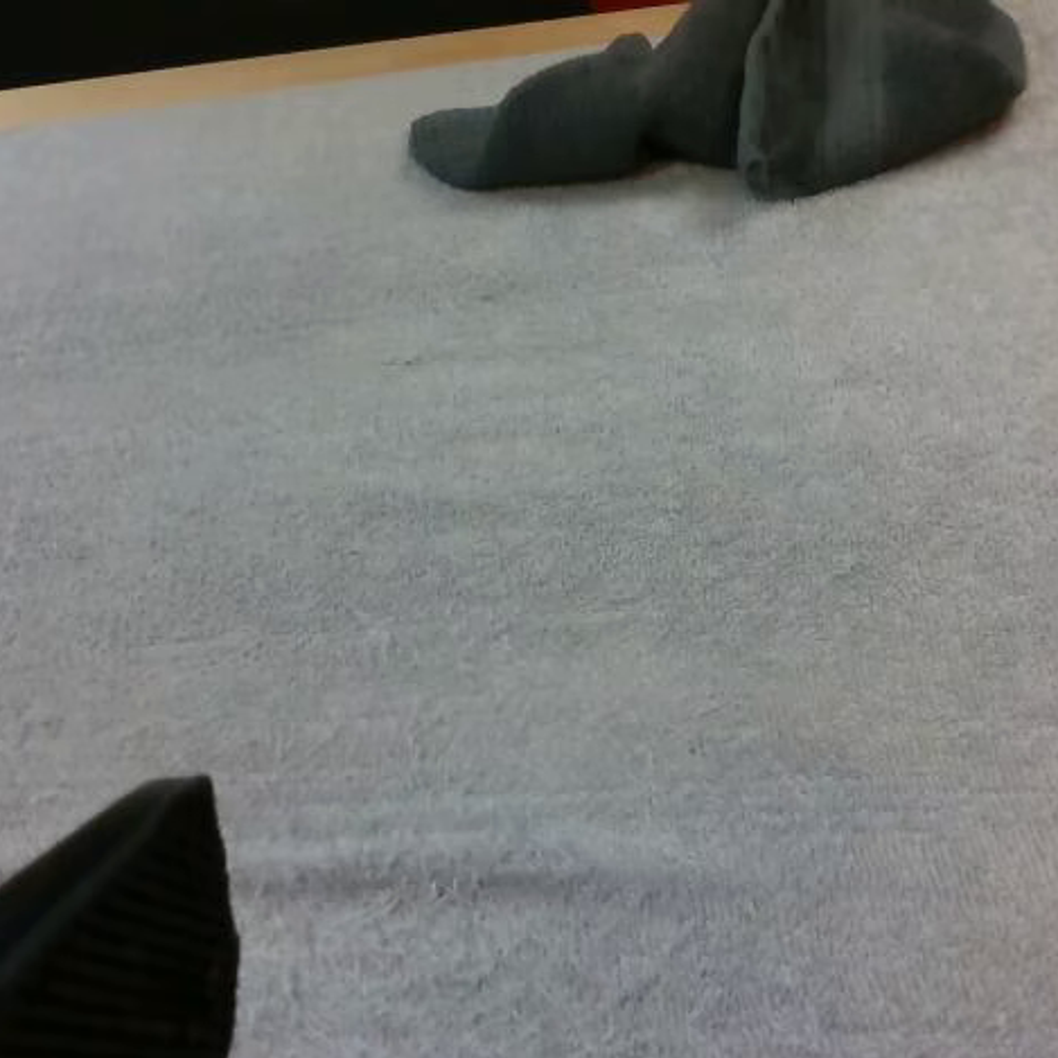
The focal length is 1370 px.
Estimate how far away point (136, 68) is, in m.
0.747
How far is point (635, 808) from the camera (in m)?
0.377
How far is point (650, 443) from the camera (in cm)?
47.1
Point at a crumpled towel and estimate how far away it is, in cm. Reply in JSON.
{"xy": [756, 93], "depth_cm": 54.9}
